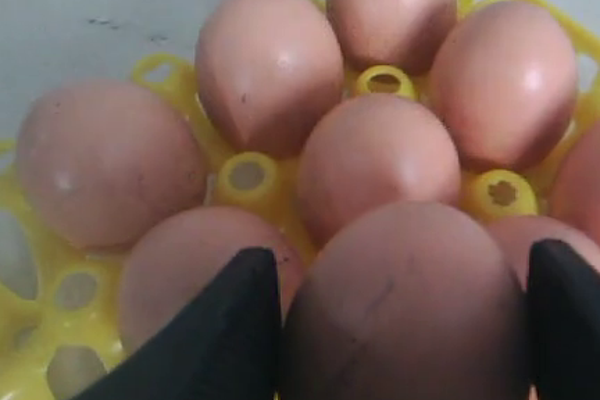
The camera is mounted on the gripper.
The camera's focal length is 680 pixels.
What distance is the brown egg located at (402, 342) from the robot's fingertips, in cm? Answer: 2.2
